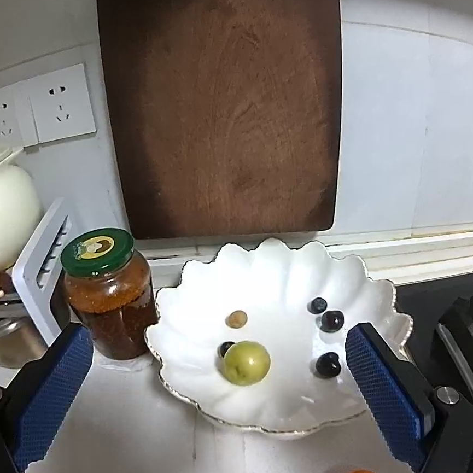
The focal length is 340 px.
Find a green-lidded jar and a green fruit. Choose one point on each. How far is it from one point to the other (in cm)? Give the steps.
Green-lidded jar: at (108, 293), depth ≈ 33.0 cm
Green fruit: at (244, 363), depth ≈ 32.7 cm
Gap across the image ≈ 15.7 cm
Depth gap = 33.0 − 32.7 = 0.3 cm
Total distance = √(gap across the image² + depth gap²) = √(15.7² + 0.3²) = 15.7 cm
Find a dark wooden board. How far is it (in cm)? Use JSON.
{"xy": [222, 80], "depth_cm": 34.2}
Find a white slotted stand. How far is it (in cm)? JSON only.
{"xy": [41, 265], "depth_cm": 31.8}
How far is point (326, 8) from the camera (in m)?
0.294
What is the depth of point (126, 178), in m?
0.401
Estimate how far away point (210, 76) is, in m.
0.340
